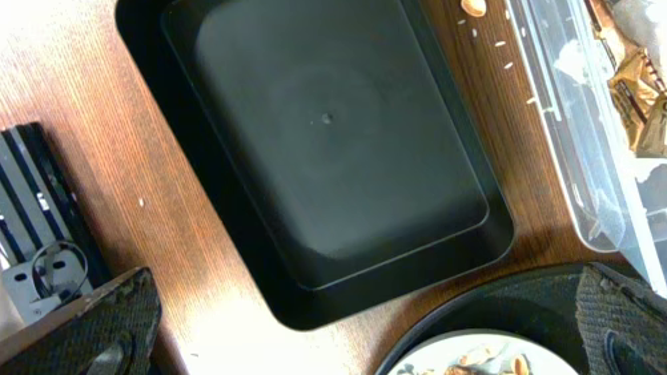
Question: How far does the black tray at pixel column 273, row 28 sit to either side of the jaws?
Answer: 7.1 centimetres to the left.

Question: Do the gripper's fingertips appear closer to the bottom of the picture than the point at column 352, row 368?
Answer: No.

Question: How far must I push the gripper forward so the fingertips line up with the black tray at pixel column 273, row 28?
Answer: 24.5 centimetres.

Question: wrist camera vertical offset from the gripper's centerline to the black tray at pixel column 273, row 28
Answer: 0.5 centimetres up.

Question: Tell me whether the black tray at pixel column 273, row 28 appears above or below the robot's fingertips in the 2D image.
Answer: Above.

